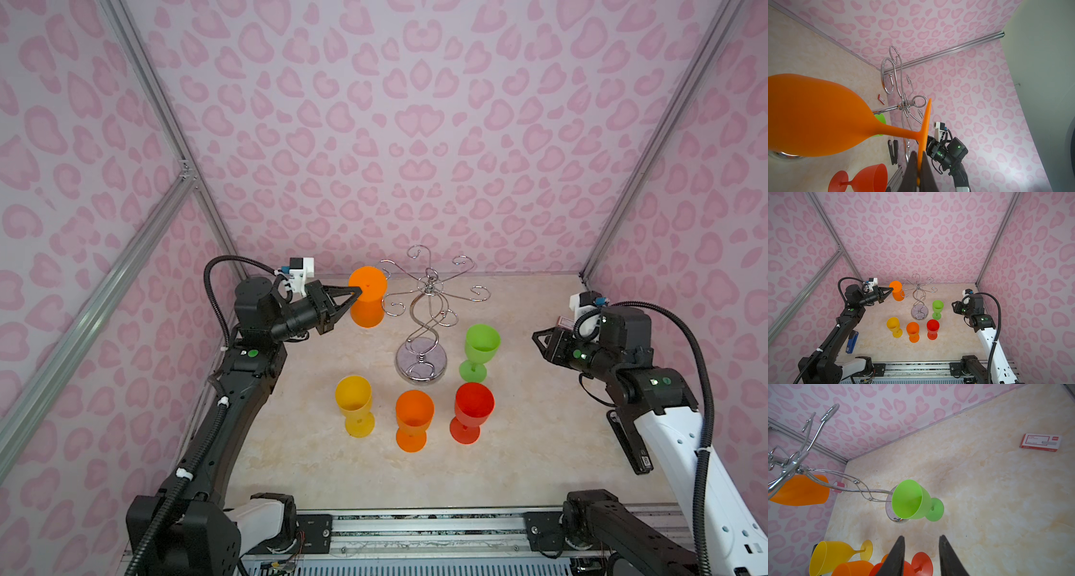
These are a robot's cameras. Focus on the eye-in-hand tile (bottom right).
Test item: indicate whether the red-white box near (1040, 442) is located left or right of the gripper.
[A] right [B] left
A
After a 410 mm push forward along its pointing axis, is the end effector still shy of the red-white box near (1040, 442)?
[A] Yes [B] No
B
